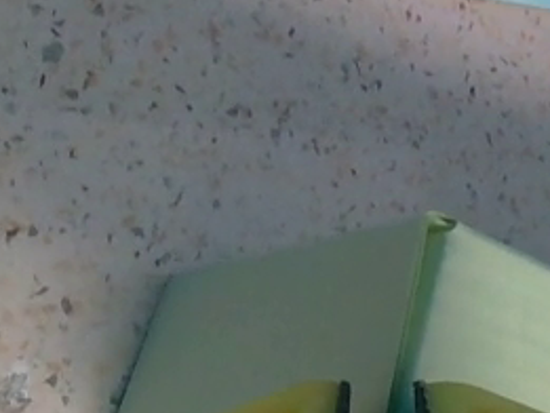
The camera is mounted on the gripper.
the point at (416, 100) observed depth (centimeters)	21.9
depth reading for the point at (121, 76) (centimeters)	18.8
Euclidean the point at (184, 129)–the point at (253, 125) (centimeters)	1.7
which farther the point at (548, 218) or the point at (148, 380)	point at (548, 218)
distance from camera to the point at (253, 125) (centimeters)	20.0
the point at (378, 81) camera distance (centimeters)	21.5
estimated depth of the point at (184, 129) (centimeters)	19.3
